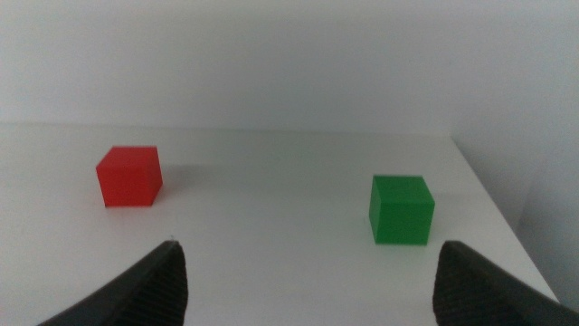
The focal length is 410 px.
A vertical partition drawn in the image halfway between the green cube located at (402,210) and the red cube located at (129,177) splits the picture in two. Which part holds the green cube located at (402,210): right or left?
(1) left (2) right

(2)

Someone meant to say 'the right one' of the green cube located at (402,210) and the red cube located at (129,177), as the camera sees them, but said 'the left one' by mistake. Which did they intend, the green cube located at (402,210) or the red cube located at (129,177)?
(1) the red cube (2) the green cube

(2)

